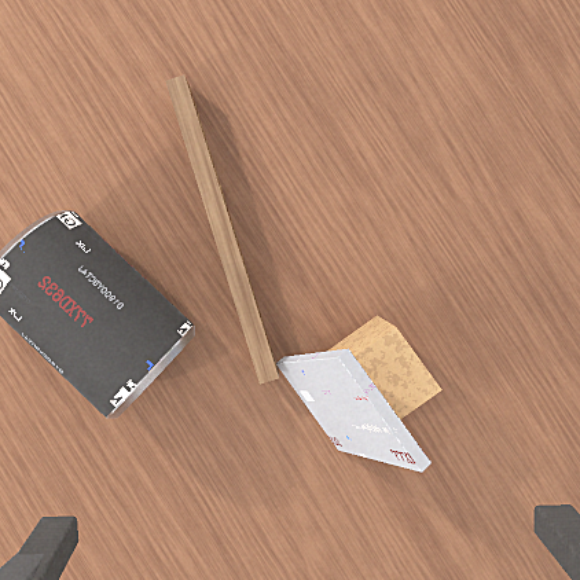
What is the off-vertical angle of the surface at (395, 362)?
90 degrees.
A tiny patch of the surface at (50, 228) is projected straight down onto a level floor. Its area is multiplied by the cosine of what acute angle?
45 degrees.
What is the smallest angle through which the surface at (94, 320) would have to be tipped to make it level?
13 degrees.
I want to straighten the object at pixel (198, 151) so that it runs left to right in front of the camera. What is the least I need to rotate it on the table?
73 degrees.
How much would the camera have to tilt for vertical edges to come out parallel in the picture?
85 degrees.
